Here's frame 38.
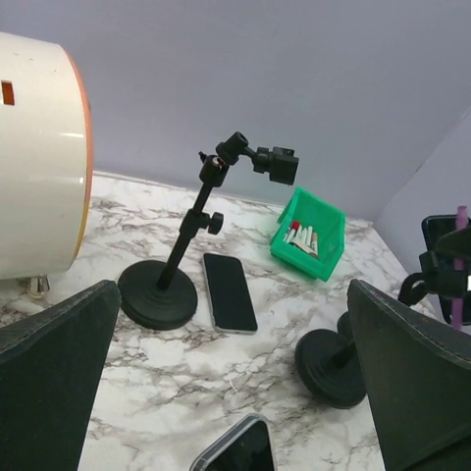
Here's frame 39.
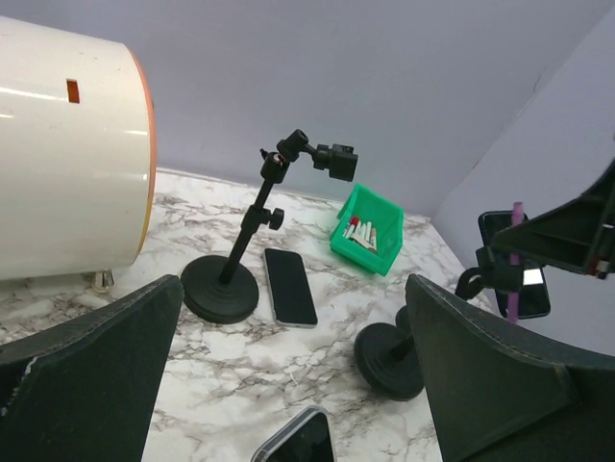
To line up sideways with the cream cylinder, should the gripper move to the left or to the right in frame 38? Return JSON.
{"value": "left"}
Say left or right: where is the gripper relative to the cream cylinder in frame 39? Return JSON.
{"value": "right"}
